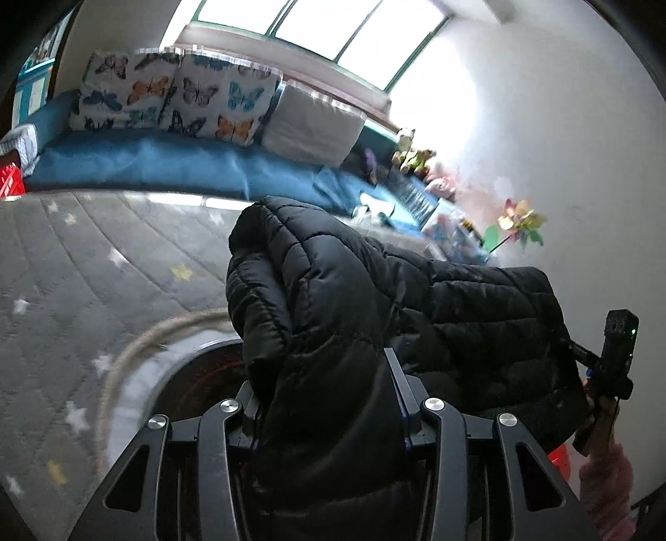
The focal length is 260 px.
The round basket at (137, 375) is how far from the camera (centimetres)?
19 cm.

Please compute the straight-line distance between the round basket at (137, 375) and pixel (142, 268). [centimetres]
14 cm.

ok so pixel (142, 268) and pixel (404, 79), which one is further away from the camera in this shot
Pixel (404, 79).

